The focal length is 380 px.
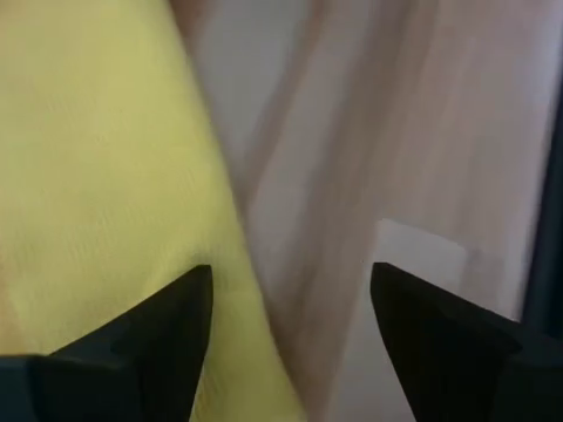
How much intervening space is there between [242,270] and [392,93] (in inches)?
3.50

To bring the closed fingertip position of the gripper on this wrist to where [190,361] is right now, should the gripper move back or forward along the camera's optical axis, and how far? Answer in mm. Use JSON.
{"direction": "back", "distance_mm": 28}

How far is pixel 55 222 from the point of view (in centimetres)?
11.3

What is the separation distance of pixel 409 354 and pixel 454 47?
128 millimetres

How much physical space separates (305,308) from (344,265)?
0.02 meters

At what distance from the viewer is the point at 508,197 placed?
143mm

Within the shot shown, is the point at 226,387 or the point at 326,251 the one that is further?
the point at 326,251

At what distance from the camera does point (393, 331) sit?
93 mm

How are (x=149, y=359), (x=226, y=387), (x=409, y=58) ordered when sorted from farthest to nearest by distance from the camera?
(x=409, y=58) > (x=226, y=387) > (x=149, y=359)

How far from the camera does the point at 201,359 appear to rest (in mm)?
90

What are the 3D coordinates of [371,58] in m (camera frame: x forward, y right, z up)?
(0.151, 0.035, 0.060)

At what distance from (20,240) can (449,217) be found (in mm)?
142

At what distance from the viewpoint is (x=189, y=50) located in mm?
142

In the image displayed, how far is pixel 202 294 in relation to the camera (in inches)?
3.49

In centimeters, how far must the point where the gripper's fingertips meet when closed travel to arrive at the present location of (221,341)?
2.8

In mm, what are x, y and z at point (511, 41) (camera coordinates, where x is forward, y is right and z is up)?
(162, 94, 69)

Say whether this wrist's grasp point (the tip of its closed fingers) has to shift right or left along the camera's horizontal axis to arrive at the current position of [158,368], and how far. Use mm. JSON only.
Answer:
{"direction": "left", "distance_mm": 23}

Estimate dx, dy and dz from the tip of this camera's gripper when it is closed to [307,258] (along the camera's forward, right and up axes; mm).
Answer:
(18, 6, 4)

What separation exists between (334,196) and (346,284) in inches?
1.20

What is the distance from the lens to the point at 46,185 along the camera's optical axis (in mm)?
115

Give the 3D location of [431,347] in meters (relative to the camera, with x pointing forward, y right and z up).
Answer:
(0.077, 0.030, -0.027)

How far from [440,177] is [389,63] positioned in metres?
0.05

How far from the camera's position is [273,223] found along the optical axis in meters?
0.13

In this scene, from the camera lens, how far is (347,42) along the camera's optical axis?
15.1 centimetres

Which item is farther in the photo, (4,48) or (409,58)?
(409,58)

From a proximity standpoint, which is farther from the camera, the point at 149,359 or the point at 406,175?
the point at 406,175

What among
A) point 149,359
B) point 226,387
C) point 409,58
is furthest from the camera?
point 409,58
